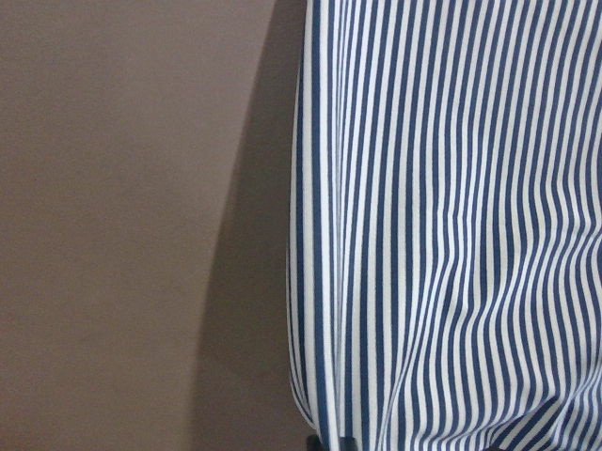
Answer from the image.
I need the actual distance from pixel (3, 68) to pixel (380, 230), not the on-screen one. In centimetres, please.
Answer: Roughly 17 centimeters in a straight line.
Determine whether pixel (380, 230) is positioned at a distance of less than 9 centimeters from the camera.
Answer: nope
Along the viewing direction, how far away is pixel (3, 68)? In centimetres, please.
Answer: It's roughly 18 centimeters from the lens.
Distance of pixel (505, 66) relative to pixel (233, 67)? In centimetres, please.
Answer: I'd say 13 centimeters.
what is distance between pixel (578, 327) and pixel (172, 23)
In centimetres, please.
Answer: Somewhere around 24 centimeters.
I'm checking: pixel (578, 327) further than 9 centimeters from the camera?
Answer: yep
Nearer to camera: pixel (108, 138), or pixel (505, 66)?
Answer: Pixel (108, 138) is closer to the camera.
